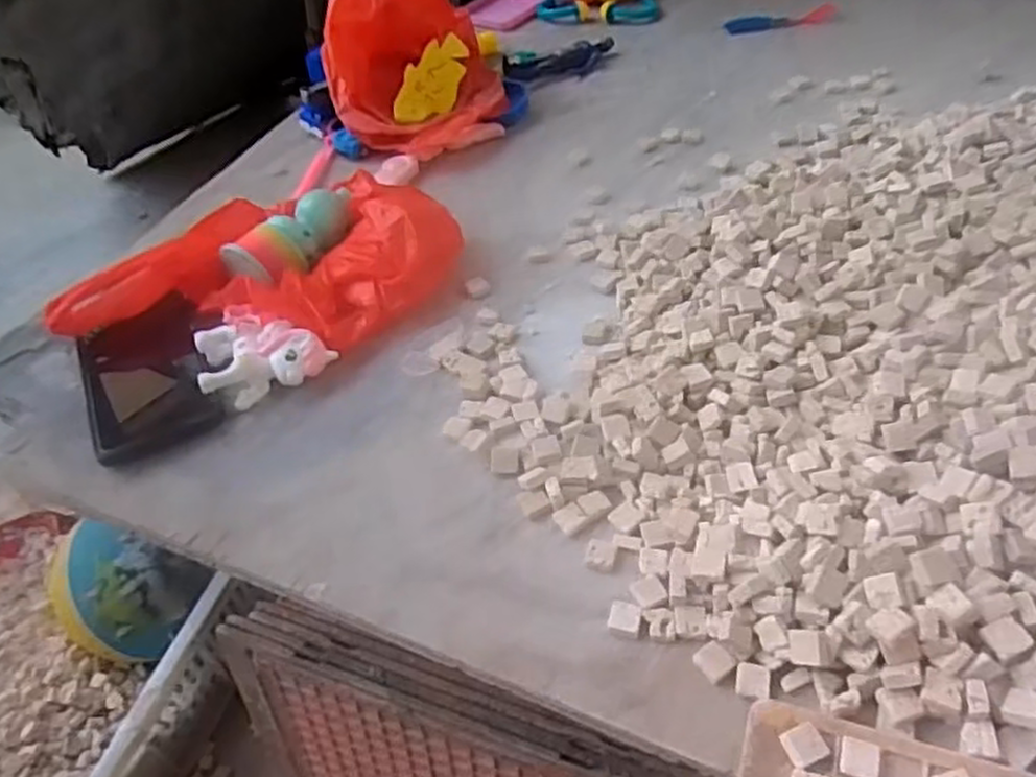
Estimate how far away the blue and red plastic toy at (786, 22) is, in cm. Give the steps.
Edges: (723, 29), (836, 12)
Real size ≈ 12.6 cm
Size in the image = sqrt((836 - 723)^2 + (29 - 12)^2) = 114 px
Focal length ≈ 810 px
Distance from the camera = focal length * real size / size in the image = 810 * 12.6 / 114 = 89.5 cm
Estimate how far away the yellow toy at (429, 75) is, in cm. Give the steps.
Edges: (449, 33), (419, 123)
Real size ≈ 9.0 cm
Size in the image = sqrt((449 - 419)^2 + (123 - 33)^2) = 95 px
Distance from the camera = focal length * real size / size in the image = 810 * 9.0 / 95 = 76.7 cm
